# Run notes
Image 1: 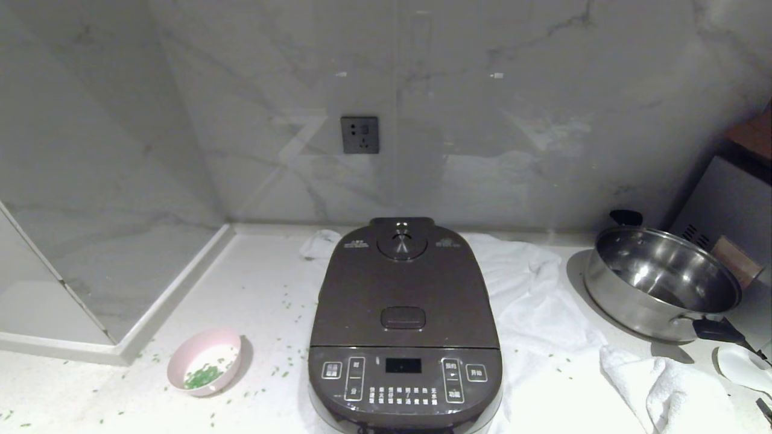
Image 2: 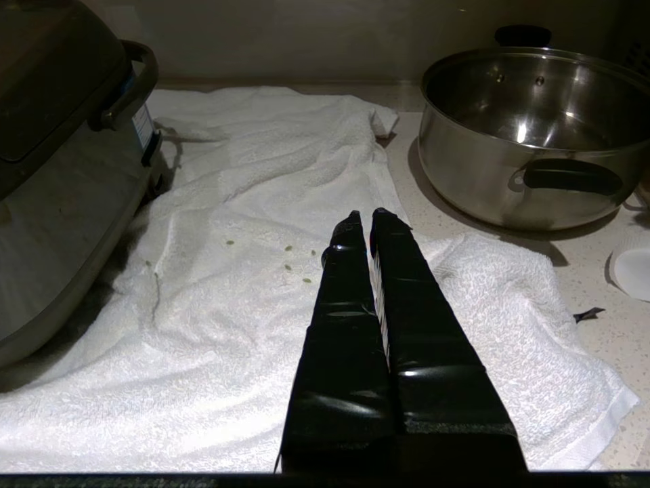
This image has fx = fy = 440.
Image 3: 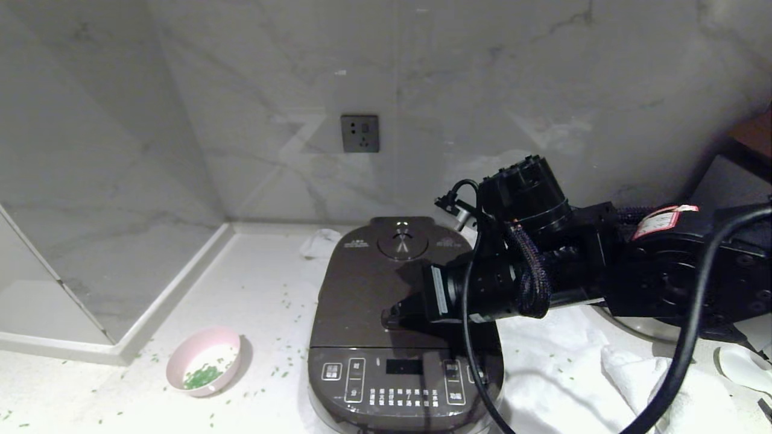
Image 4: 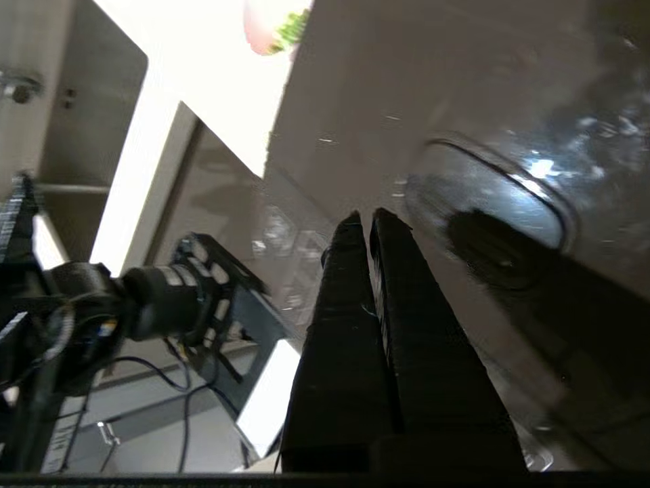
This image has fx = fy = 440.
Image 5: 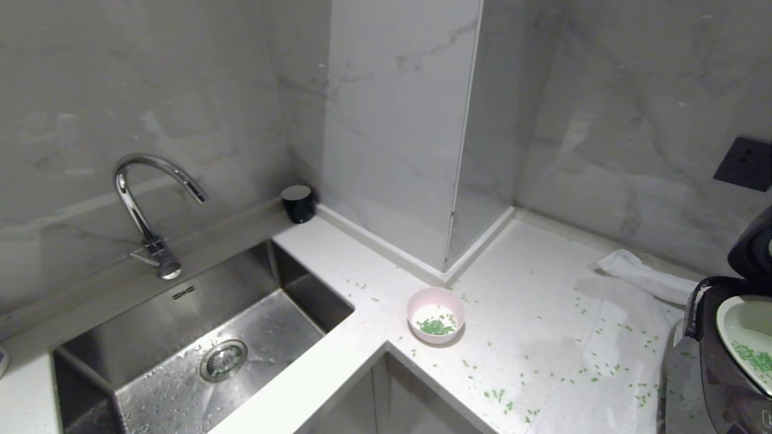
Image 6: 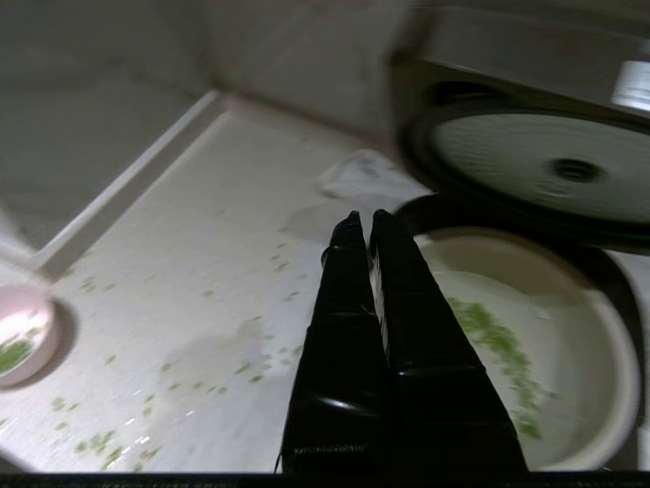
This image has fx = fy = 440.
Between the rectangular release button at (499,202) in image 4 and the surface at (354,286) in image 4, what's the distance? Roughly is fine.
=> 6 cm
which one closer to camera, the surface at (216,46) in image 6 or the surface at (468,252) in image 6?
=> the surface at (468,252) in image 6
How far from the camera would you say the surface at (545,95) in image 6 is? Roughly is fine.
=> 21 cm
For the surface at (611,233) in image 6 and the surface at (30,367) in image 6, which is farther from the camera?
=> the surface at (30,367) in image 6
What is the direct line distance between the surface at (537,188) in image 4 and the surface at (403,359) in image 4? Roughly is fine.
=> 8 cm
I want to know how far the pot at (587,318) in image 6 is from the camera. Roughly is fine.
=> 41 cm
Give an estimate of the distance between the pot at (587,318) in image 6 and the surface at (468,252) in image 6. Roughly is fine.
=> 13 cm
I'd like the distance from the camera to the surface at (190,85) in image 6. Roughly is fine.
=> 71 cm
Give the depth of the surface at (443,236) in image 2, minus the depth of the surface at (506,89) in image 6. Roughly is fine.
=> 24 cm
